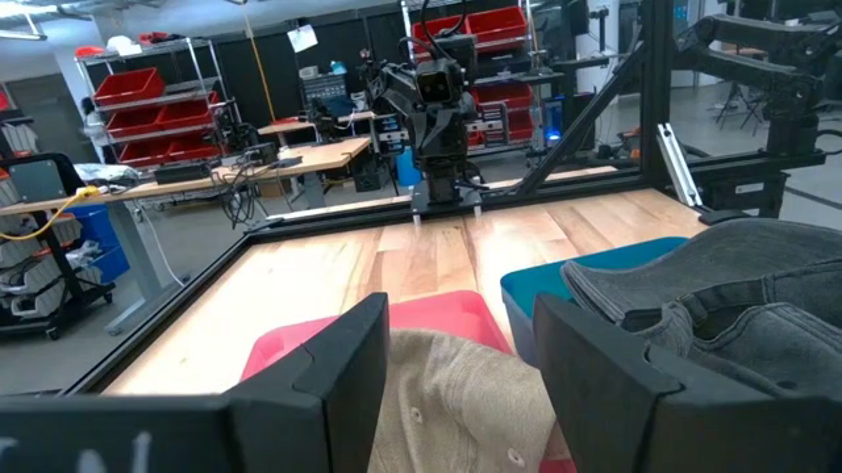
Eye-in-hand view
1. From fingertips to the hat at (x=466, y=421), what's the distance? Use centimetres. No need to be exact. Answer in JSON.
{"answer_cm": 12}
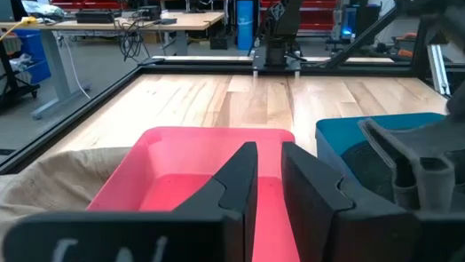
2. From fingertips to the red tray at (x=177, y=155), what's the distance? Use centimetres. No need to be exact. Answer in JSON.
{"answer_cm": 29}
